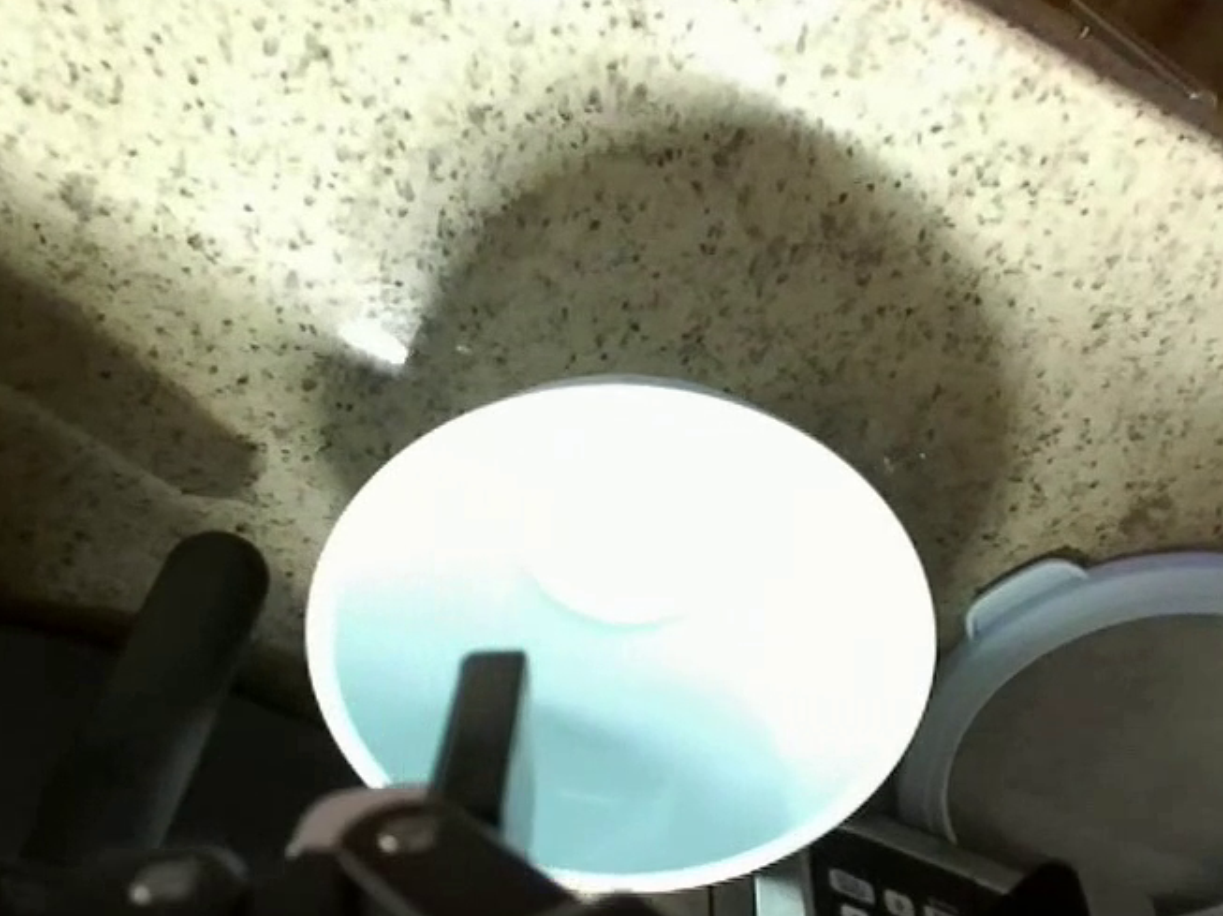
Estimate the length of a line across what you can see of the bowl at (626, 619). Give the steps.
Actual size ≈ 18.0 cm
Opposite edges: (360, 491), (892, 767)
Size in pixels = √((892 - 360)² + (767 - 491)²) = 599 px
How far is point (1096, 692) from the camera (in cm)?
50.0
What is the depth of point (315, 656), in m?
0.400
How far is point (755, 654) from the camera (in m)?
0.467
